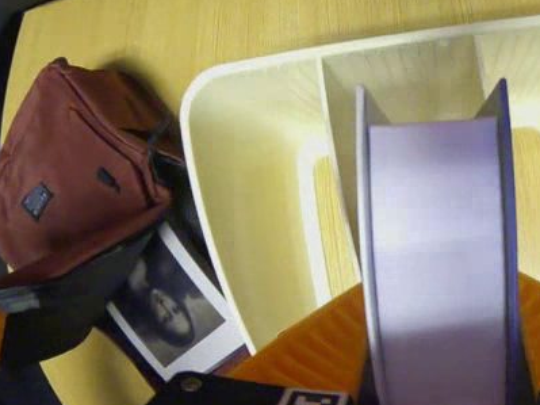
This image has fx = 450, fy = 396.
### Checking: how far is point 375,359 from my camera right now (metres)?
0.108

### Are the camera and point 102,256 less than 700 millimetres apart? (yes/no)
yes

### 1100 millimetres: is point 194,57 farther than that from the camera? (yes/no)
no

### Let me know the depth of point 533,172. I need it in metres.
0.323

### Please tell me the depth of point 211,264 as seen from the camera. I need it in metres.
0.399

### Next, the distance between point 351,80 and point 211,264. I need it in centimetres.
24.2

